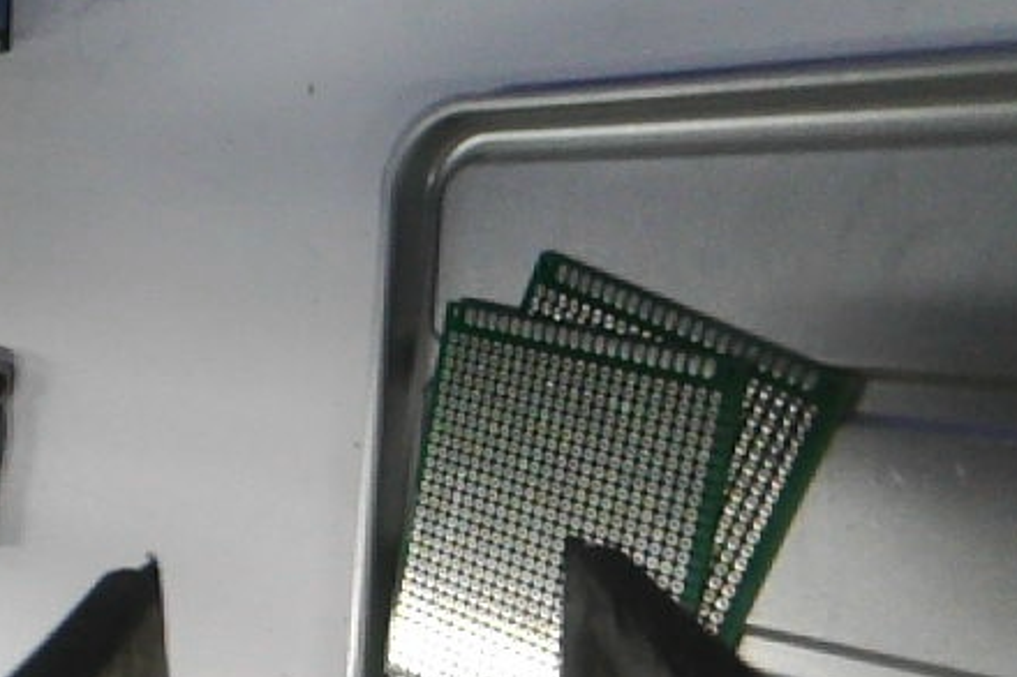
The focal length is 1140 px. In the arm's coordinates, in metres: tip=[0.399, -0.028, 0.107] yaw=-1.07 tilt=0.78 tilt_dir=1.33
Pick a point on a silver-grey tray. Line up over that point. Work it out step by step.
Silver-grey tray: at (879, 218)
Going straight down, the gripper lands at: (711, 572)
Offset right in the picture ≈ 0.031 m
Offset up in the picture ≈ 0.056 m
Picture right, in the arm's axes = (cos(yaw), sin(yaw)) = (cos(-1.07), sin(-1.07)) = (0.480, -0.877)
Picture up, in the arm's axes = (-sin(yaw), cos(yaw)) = (0.877, 0.480)
Move = offset right × picture right + offset up × picture up = 0.031 × (0.480, -0.877) + 0.056 × (0.877, 0.480) = (0.064, 0.000) m
New position = tip + move = (0.399, -0.028) + (0.064, 0.000) = (0.463, -0.028) m
Distance to move = √(0.064² + 0.000²) = 0.064 m
Lined up before moving (within 0.02 m)? 0.064 ≥ 0.02, so no
